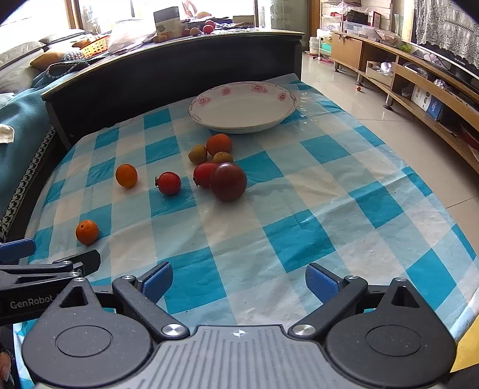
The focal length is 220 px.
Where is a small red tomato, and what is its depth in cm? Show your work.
Position in the image: (168, 182)
Opposite edges: (167, 171), (167, 194)
Apparent size = 194 - 171 = 23 px
True size ≈ 2.8 cm
Depth = focal length * true size / apparent size = 220 * 2.8 / 23 = 26.8 cm
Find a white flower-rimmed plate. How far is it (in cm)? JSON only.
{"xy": [243, 107], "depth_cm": 36.9}
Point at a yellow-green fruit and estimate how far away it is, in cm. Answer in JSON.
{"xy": [198, 154], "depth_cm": 28.4}
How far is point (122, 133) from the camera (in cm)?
37.6
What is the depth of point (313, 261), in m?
0.19
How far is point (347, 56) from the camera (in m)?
1.23
